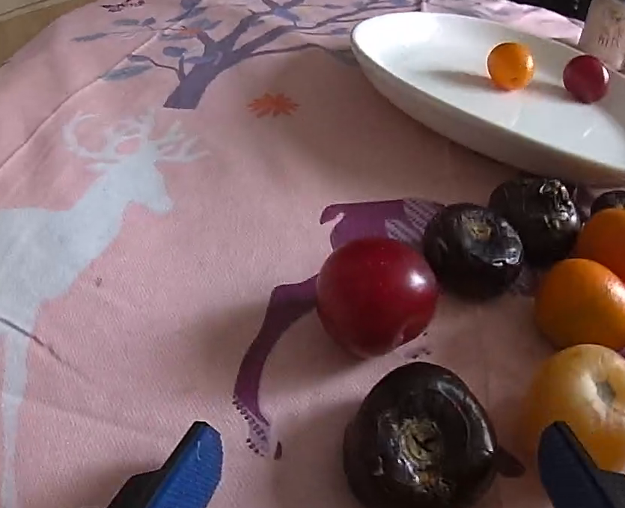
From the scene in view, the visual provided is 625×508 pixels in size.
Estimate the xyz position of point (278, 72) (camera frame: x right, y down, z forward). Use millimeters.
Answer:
(-28, -133, 320)

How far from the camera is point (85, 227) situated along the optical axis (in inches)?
7.63

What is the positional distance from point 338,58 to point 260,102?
9.8 centimetres

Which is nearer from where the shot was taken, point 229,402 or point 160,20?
point 229,402

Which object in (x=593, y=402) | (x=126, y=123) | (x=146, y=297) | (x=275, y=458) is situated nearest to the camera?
(x=593, y=402)

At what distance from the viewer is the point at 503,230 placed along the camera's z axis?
0.172 meters

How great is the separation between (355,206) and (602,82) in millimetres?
266

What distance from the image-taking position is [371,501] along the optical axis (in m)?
0.104

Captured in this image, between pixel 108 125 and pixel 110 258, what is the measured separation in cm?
12.1

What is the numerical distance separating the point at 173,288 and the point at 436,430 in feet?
0.361

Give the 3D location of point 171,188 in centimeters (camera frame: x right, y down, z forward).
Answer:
(-7.0, -3.3, 21.8)

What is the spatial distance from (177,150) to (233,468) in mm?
176

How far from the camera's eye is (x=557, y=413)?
10.7 cm

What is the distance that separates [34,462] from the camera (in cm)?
11.7

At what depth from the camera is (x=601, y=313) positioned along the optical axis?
0.133 meters

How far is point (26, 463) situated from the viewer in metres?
0.116

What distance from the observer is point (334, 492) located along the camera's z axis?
0.117 m

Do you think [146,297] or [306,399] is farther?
[146,297]

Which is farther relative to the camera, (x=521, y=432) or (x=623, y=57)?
(x=623, y=57)

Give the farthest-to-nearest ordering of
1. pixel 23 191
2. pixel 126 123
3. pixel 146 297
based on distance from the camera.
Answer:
pixel 126 123, pixel 23 191, pixel 146 297

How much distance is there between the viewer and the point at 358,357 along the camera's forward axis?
15.1cm

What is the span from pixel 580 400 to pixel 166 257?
0.520 ft

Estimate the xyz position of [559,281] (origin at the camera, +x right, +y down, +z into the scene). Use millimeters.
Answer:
(86, 8, 144)
